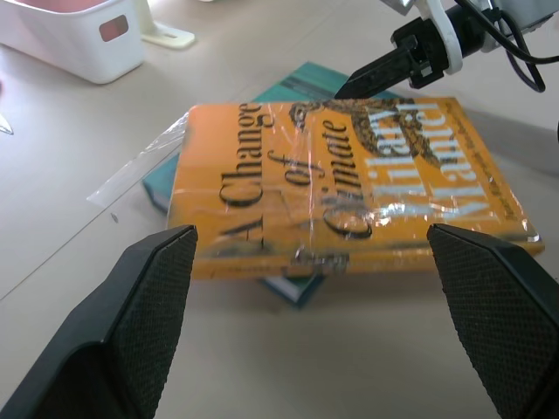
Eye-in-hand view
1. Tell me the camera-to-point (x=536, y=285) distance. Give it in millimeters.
64 mm
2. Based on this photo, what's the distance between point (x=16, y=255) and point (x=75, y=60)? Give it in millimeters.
225 mm
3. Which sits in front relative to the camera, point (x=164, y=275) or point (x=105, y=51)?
point (x=164, y=275)
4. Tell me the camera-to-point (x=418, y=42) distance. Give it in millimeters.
283 mm
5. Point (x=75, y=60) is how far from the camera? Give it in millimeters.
358 mm
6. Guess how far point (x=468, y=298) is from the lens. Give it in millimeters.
83 mm
